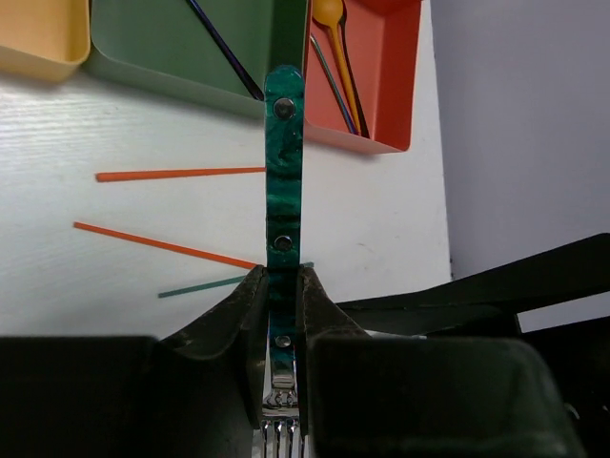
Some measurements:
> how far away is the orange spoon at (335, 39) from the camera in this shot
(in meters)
0.446 m
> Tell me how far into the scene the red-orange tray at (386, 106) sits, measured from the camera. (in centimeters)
50.5 cm
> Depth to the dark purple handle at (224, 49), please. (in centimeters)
36.2 cm
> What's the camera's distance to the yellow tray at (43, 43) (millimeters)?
271 mm
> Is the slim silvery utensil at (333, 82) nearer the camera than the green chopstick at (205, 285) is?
No
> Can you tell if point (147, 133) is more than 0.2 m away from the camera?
Yes
